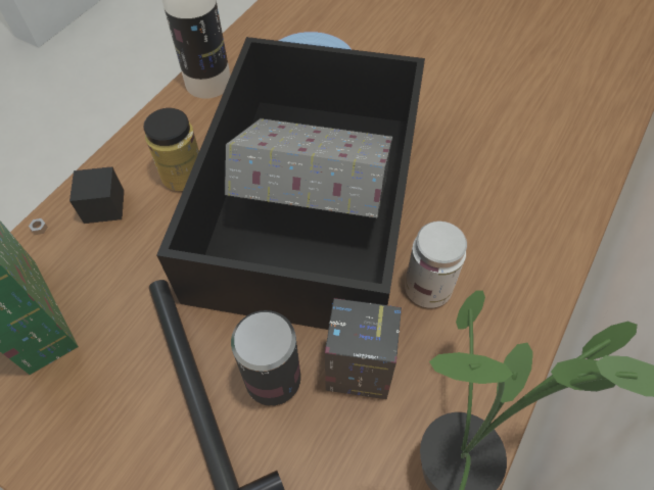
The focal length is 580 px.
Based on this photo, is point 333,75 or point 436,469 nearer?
point 436,469

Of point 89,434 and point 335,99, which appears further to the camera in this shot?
point 335,99

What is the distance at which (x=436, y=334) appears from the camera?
714 millimetres

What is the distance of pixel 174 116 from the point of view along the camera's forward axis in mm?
765

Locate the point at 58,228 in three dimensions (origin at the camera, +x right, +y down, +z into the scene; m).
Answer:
(-0.374, -0.024, 0.804)

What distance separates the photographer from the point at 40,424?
0.657 m

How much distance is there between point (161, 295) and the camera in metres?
0.717

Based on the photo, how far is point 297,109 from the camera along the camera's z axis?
92.1 cm

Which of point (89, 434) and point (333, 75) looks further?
point (333, 75)

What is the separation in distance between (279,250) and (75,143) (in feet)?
4.818

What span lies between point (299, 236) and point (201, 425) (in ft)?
0.924

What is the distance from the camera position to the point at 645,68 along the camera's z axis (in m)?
0.972

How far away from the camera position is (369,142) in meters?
0.772

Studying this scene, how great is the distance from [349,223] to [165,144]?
0.879 ft

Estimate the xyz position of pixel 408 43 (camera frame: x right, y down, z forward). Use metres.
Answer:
(0.143, -0.354, 1.011)

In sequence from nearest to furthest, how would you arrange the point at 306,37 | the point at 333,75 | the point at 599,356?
the point at 599,356 → the point at 333,75 → the point at 306,37

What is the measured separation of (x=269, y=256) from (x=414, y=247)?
0.679ft

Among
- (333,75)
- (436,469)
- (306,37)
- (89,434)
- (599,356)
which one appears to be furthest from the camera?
(306,37)

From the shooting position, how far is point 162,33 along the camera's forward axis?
227.4 cm

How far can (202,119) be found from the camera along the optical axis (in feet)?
3.000

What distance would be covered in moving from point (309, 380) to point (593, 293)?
0.411 meters

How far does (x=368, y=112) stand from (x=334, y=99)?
5.7cm

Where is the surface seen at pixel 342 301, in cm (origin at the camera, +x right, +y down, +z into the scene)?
(1.7, 6.0, 60.8)
